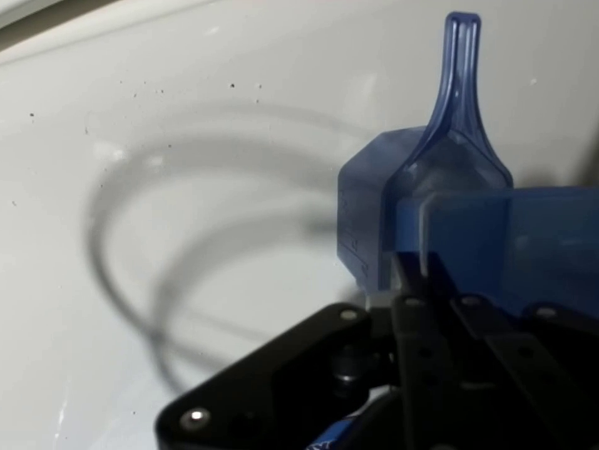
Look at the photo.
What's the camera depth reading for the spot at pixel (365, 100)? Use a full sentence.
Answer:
The estimated depth of the spot at pixel (365, 100) from the camera is 23.8 centimetres.
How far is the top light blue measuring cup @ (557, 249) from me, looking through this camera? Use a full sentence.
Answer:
From the lens, the top light blue measuring cup @ (557, 249) is about 15.9 centimetres away.
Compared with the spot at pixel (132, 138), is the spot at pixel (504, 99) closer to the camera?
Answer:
No
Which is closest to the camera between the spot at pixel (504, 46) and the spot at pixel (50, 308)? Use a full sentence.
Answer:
The nearer to the camera, of the spot at pixel (504, 46) and the spot at pixel (50, 308), is the spot at pixel (50, 308).
